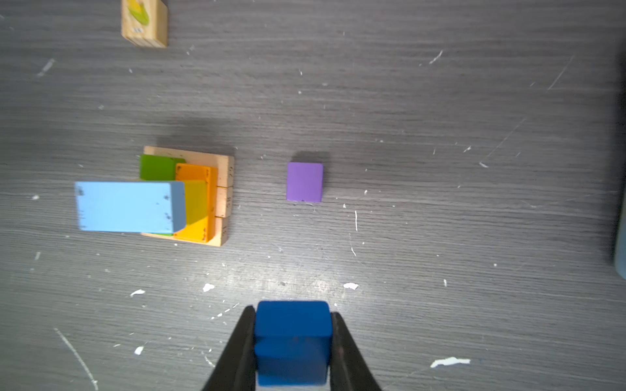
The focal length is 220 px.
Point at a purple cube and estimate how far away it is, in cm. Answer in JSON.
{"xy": [305, 174], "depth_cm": 17.8}
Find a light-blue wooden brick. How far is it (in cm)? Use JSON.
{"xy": [118, 207], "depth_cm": 13.1}
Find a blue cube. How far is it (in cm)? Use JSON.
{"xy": [292, 325], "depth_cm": 7.7}
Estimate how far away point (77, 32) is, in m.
0.195
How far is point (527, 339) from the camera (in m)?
0.191
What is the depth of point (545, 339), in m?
0.190
